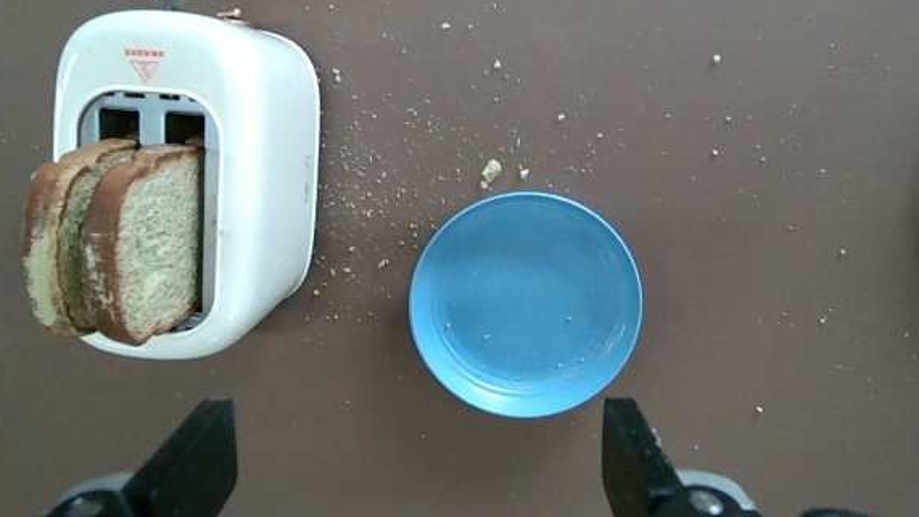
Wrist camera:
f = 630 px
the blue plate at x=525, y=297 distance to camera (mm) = 546
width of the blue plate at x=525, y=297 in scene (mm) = 195
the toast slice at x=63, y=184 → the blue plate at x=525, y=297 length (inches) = 14
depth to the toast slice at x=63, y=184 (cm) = 32
